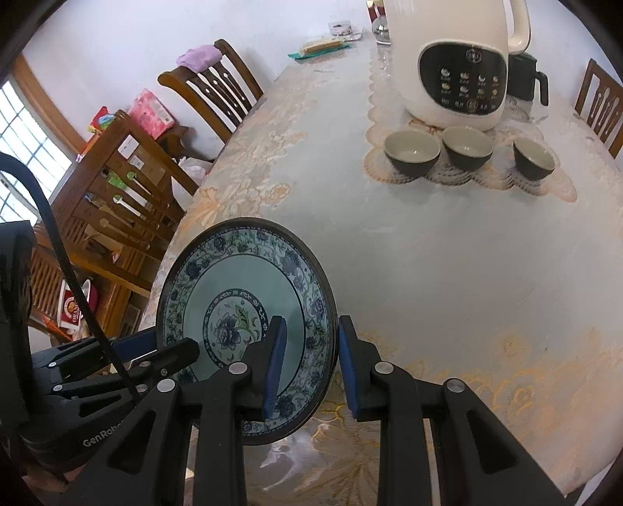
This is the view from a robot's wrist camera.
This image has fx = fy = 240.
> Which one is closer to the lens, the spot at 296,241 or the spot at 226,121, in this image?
the spot at 296,241
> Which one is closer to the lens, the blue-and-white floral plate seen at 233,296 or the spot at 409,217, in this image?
the blue-and-white floral plate seen at 233,296
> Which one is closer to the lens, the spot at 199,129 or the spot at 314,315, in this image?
the spot at 314,315
